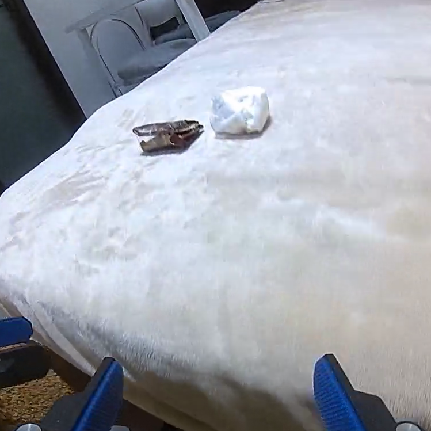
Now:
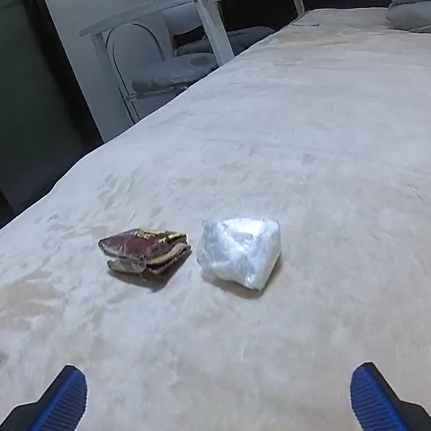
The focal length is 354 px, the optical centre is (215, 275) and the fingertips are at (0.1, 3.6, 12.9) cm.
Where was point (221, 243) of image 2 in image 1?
[227, 105]
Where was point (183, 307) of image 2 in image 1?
[204, 153]
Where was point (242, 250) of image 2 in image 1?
[242, 105]
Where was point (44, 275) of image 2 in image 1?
[83, 173]
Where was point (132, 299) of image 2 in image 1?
[163, 160]
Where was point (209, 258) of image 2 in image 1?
[219, 118]
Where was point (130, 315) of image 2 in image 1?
[164, 166]
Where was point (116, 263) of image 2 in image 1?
[148, 142]
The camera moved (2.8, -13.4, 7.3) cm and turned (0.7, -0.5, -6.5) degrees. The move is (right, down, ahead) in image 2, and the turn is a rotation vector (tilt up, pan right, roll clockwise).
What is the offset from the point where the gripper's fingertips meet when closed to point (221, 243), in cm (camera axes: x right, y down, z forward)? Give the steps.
In image 1: (227, 105)
Lens distortion: too large to triangulate
Estimated depth ≈ 23.7 cm
Right of the camera = (x - centre x) · depth / focal length = (221 - 215) · 23.7 / 354 = 0.4 cm
Down from the camera = (y - centre y) · depth / focal length = (243 - 275) · 23.7 / 354 = -2.1 cm
From the fingertips = (right, down, depth) - fingertips = (0.4, -2.1, 23.7) - (0.1, 3.6, 12.9) = (0.3, -5.7, 10.8) cm
Would the fingertips close on that exact spot? no
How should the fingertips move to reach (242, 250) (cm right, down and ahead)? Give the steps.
In image 1: (242, 105)
Lens distortion: too large to triangulate
Estimated depth ≈ 22.8 cm
Right of the camera = (x - centre x) · depth / focal length = (242 - 215) · 22.8 / 354 = 1.7 cm
Down from the camera = (y - centre y) · depth / focal length = (250 - 275) · 22.8 / 354 = -1.6 cm
From the fingertips = (right, down, depth) - fingertips = (1.7, -1.6, 22.8) - (0.1, 3.6, 12.9) = (1.6, -5.2, 9.9) cm
Would the fingertips close on that exact spot? no
